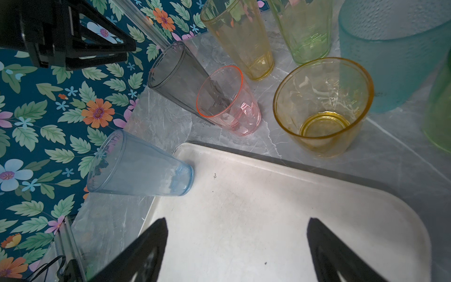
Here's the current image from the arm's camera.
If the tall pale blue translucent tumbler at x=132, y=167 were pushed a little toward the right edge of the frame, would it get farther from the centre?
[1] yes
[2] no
2
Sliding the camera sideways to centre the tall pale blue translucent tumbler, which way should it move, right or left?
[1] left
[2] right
1
